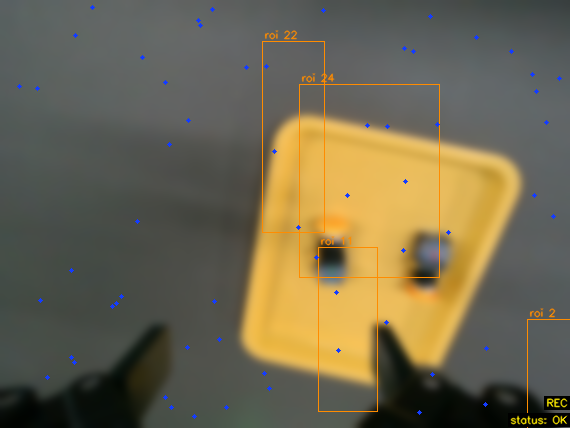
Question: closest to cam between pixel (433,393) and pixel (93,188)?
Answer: pixel (433,393)

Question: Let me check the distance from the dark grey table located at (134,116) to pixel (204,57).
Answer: 11.1 cm

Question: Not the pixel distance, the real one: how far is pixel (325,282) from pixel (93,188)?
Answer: 32.2 cm

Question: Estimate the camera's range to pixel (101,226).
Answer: 46.6 cm

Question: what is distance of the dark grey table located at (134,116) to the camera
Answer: 40.8 cm

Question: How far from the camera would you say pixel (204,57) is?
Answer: 37.8 cm

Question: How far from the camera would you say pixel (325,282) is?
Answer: 42.4 cm

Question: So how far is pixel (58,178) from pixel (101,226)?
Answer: 8.1 cm

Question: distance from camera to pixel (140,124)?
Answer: 41.1 cm

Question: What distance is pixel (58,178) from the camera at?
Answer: 44.7 cm

